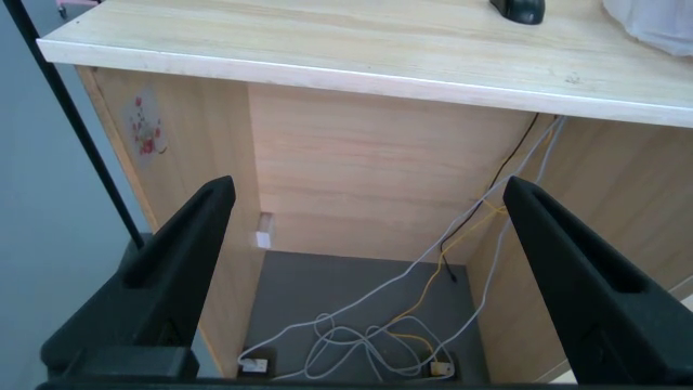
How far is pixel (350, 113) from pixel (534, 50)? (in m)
0.562 m
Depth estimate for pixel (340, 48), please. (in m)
0.299 m
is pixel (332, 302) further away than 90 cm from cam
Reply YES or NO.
YES
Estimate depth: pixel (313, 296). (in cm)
119.9 cm
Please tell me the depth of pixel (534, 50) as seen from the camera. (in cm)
35.2 cm
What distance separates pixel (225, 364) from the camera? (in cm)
87.7 cm
